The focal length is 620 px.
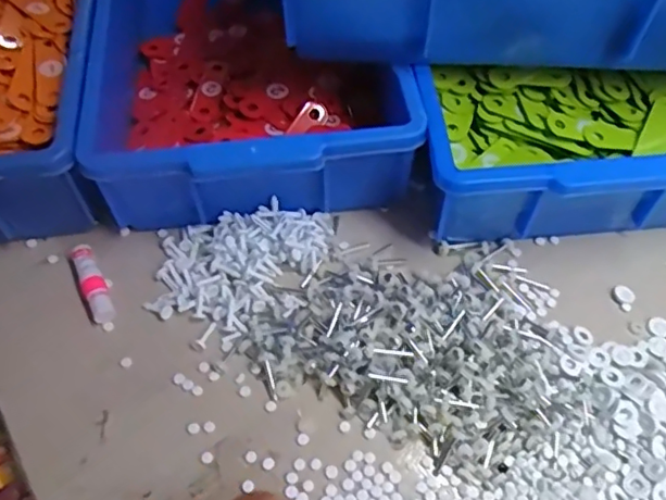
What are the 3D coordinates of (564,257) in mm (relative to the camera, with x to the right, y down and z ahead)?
(183, 6, 491)

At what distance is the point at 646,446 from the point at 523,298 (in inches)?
5.00

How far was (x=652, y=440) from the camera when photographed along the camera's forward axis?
401 mm

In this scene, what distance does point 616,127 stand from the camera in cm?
50.4

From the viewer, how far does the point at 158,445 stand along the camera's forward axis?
410mm

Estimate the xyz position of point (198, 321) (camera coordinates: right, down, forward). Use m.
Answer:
(-0.099, 0.052, 0.457)

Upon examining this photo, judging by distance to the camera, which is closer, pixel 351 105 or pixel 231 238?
pixel 231 238

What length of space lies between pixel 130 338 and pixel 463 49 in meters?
0.33

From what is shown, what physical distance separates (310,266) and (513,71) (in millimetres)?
221

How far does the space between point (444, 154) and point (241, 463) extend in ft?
0.80

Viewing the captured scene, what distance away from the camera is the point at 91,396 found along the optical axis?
428 mm

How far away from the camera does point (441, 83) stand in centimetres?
49.6

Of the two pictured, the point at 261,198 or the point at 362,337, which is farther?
the point at 261,198

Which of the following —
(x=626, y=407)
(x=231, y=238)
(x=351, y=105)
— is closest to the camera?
(x=626, y=407)

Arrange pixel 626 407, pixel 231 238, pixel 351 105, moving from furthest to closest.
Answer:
pixel 351 105 > pixel 231 238 > pixel 626 407

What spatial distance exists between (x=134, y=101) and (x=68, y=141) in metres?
0.14

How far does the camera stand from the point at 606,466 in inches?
15.74

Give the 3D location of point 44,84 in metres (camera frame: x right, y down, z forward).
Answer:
(-0.224, -0.129, 0.481)

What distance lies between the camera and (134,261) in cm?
49.0

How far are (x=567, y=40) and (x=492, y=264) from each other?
0.20 meters

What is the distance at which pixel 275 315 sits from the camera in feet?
1.50

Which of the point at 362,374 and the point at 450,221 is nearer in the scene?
the point at 362,374

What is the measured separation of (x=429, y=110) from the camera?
44.5cm
